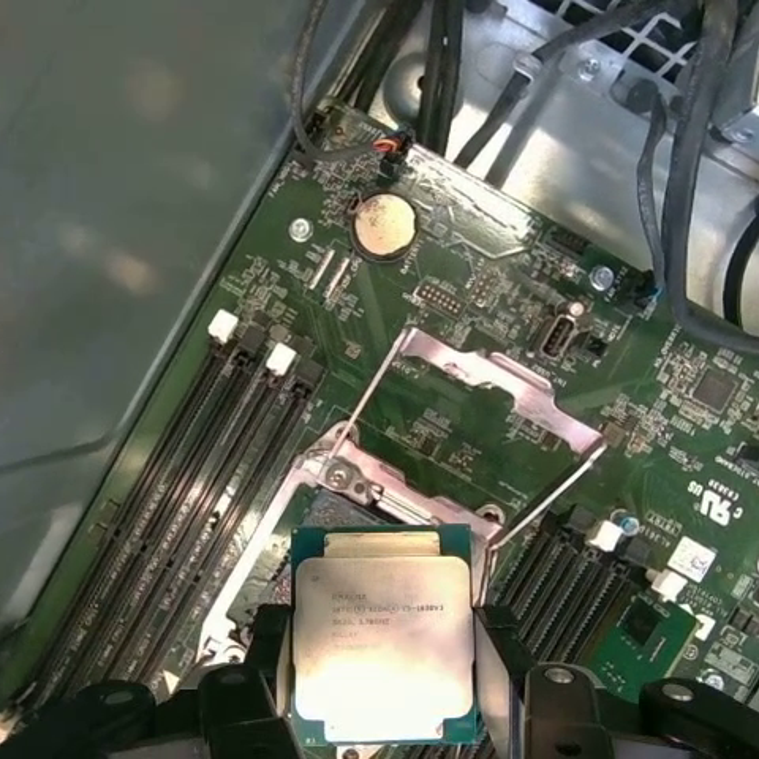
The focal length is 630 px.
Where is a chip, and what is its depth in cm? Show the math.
Location: (713, 391)
Edge pixels: (705, 406), (725, 372)
Apparent size = sqrt((725 - 705)^2 + (406 - 372)^2) = 39 px
Real size: about 1.3 cm
Depth = focal length * real size / apparent size = 630 * 1.3 / 39 = 21.0 cm
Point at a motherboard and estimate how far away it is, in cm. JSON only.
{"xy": [636, 454], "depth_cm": 20.9}
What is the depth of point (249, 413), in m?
0.207
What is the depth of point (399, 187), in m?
0.208
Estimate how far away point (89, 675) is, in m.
0.211
